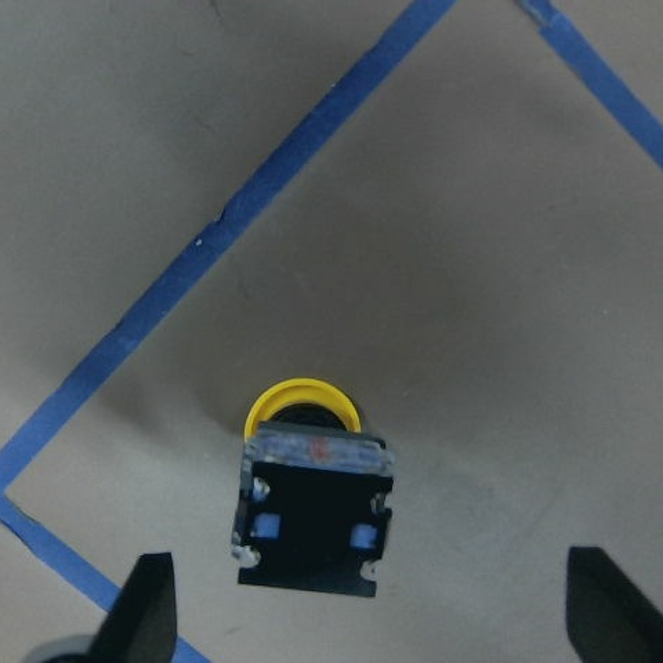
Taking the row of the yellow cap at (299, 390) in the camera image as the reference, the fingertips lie below it.
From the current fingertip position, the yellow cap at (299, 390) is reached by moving 0.018 m left, 0.033 m up and 0.056 m forward.
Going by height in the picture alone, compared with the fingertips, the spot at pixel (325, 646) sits lower.
